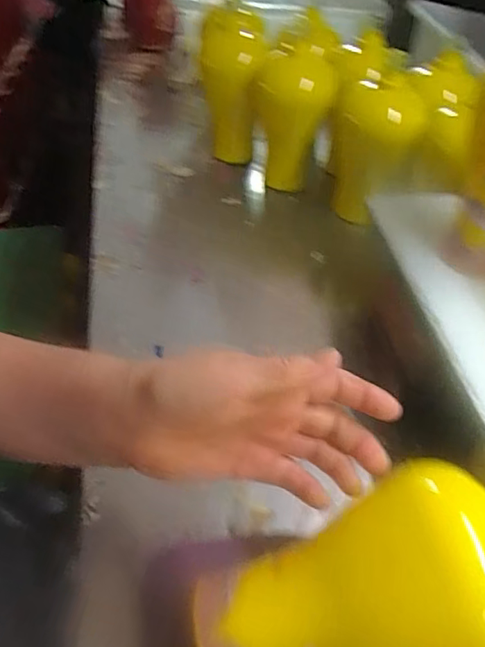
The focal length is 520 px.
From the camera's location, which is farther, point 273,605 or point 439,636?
point 273,605

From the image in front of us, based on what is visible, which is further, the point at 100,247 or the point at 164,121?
the point at 164,121

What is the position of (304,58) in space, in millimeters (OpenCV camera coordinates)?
(77, -322, 636)

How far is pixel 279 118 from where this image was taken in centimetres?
71.6

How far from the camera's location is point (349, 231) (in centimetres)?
71.4

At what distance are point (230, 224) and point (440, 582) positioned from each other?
0.54m

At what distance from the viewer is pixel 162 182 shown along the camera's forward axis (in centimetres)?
76.4

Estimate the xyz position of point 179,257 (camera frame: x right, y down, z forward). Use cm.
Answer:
(-7.8, -8.1, 65.2)

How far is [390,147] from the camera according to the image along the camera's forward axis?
62.8cm

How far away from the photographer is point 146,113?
0.91m

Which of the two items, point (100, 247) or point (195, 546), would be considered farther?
point (100, 247)

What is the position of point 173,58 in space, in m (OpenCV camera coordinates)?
(-0.136, -0.532, 1.063)

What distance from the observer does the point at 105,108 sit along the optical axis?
0.88m

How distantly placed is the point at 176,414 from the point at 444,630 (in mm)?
170

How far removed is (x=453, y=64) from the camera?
0.63m

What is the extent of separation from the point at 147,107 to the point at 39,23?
28.72 inches

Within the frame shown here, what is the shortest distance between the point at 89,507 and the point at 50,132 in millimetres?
1038

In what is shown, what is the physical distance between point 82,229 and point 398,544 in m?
1.13

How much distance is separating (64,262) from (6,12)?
52.3cm

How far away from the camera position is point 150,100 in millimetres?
928

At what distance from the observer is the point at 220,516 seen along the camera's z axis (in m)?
0.43

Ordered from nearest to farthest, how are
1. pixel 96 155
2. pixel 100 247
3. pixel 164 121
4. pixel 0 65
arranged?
1. pixel 100 247
2. pixel 96 155
3. pixel 164 121
4. pixel 0 65

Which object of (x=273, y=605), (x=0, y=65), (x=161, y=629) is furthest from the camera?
(x=0, y=65)
